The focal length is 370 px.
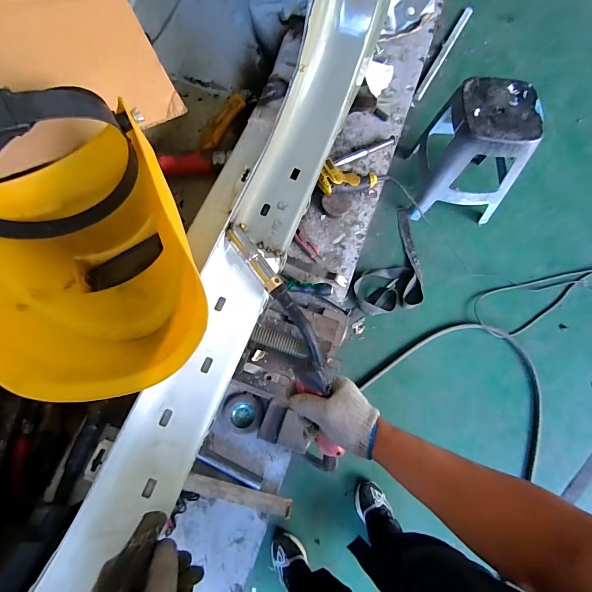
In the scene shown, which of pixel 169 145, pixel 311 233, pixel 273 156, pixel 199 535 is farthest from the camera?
pixel 311 233

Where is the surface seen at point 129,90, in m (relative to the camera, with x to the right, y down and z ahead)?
(-0.235, -0.289, 0.519)

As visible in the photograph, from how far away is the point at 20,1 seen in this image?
44.1cm

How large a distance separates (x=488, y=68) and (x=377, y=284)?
148.4cm

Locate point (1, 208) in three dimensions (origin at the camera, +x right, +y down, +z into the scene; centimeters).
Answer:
(-34.9, -10.4, 43.5)

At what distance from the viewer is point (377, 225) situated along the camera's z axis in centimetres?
164.0

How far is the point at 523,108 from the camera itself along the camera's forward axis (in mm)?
1305

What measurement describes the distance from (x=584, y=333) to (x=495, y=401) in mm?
492

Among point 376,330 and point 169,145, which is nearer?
point 169,145

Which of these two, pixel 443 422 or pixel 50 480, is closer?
pixel 50 480

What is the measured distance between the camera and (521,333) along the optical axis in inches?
59.43

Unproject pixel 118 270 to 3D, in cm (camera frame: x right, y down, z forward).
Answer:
(-24.2, -3.5, 49.8)

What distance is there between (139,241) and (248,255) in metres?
0.158

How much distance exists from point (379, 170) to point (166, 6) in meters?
0.666

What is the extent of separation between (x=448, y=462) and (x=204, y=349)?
1.068ft

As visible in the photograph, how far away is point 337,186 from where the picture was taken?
39.66 inches

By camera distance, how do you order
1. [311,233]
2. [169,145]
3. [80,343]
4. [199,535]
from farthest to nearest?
[311,233]
[199,535]
[169,145]
[80,343]

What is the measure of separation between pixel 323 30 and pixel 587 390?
1.655 meters

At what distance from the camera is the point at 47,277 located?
449 millimetres

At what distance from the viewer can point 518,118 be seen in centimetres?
129.2

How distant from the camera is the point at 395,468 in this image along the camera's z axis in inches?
18.11

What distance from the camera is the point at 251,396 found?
883 millimetres
